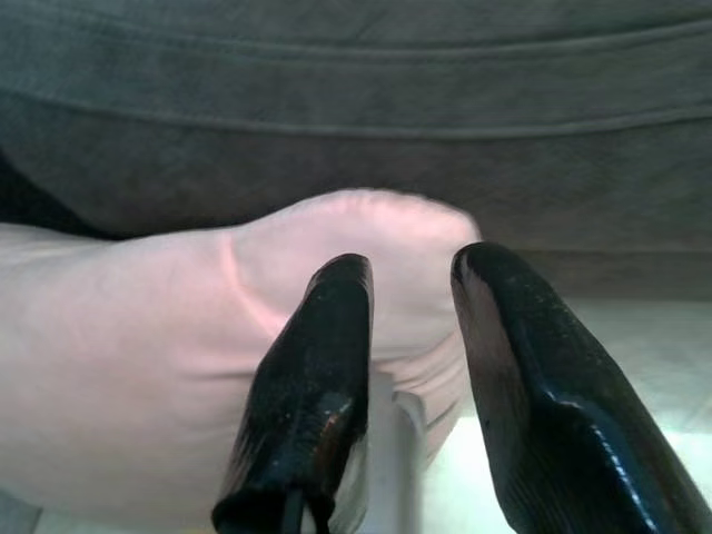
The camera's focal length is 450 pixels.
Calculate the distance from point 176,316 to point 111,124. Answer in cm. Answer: Close to 10.5 cm.
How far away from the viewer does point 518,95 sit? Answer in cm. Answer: About 20.8 cm from the camera.
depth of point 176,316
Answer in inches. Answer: Its depth is about 9.7 in.
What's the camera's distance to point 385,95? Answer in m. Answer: 0.209 m.
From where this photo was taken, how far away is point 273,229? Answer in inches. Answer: That's 10.0 in.
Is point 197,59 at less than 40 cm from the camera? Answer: yes
